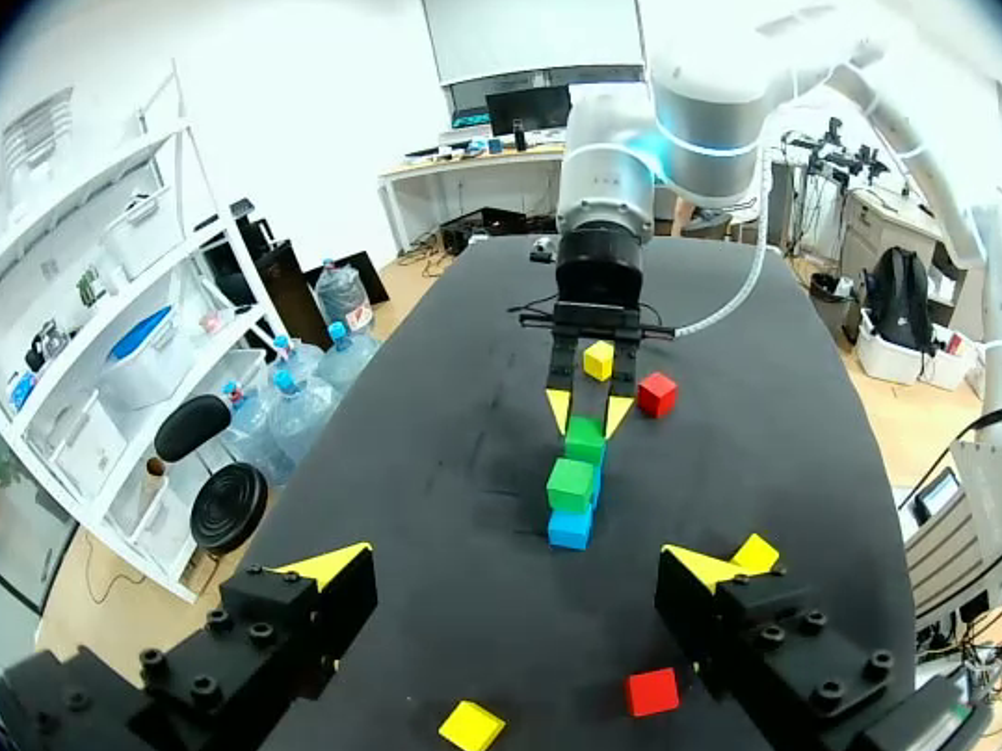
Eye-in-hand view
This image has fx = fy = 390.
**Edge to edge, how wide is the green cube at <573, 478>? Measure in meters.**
0.034 m.

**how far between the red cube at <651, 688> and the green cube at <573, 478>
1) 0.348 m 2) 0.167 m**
2) 0.167 m

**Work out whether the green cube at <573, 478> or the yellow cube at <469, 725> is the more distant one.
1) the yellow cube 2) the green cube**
2) the green cube

